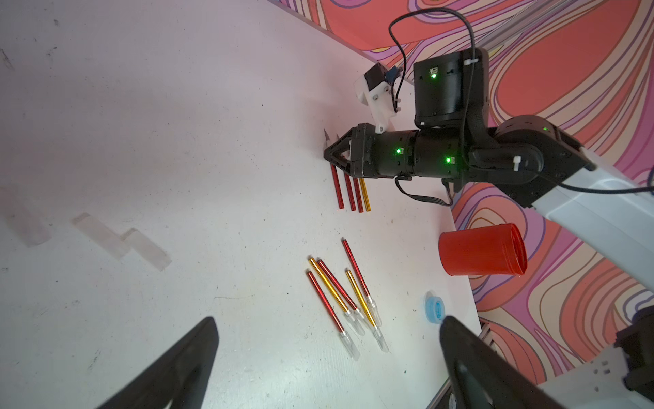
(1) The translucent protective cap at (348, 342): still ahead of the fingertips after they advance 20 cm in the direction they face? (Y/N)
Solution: N
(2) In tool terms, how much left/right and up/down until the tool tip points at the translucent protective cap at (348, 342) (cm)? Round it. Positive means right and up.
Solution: (3, -22)
